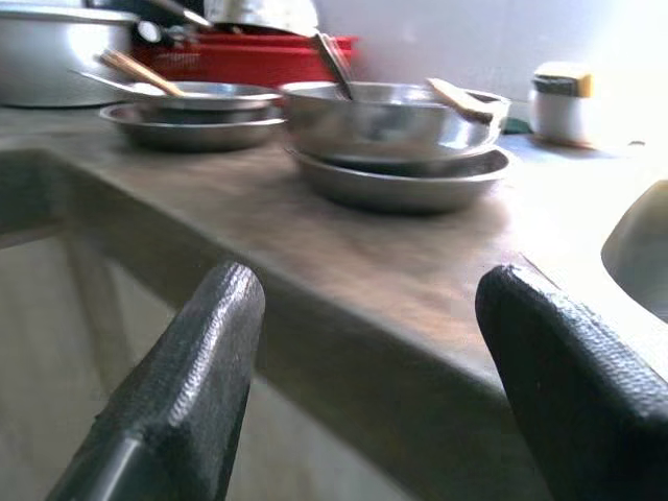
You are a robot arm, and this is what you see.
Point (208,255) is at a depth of 22.6cm.
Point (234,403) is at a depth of 7.5cm.
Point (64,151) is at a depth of 37.4cm.
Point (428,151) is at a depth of 24.4cm.
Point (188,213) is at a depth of 24.4cm.
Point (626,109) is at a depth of 47.3cm.
